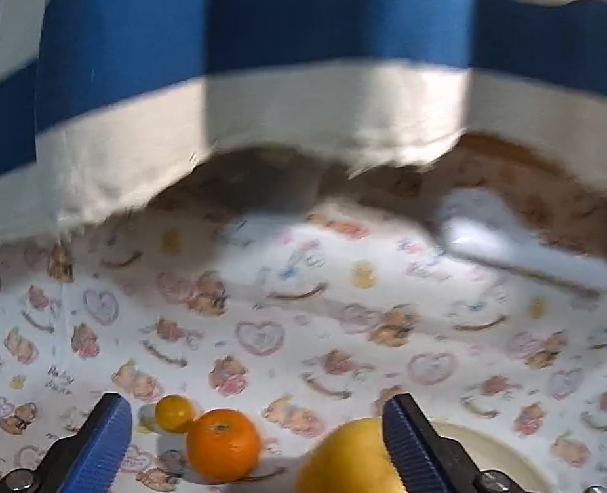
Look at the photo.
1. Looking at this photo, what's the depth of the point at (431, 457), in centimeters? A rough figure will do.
8 cm
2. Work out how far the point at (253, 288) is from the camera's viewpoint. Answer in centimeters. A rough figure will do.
27 cm
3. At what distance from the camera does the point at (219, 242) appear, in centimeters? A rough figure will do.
26 cm
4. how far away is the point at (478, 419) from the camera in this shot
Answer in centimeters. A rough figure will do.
29 cm
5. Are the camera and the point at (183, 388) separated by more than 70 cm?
no
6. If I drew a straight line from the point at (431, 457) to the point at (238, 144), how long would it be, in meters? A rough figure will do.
0.19 m
